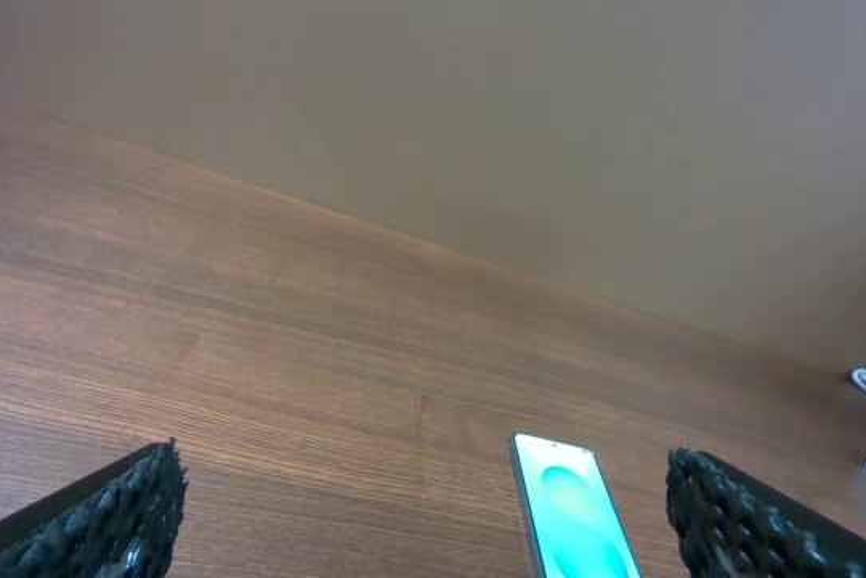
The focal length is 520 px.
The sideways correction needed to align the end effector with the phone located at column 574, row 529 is 0.089m to the right.
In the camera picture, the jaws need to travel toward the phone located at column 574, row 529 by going down.
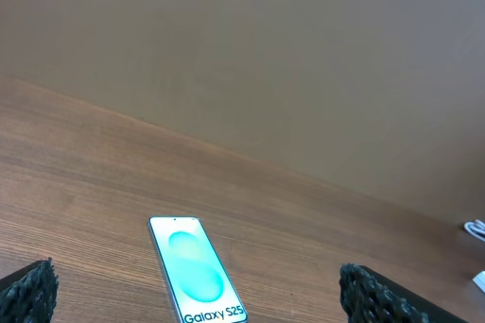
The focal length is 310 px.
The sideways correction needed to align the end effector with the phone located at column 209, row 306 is 0.005m to the right.
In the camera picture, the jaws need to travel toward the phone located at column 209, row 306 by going down.
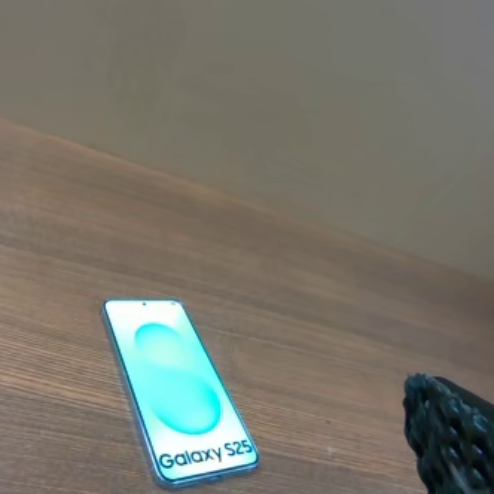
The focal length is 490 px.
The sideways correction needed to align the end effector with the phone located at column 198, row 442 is 0.005m to the right.
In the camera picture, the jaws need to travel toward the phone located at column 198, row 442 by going down.
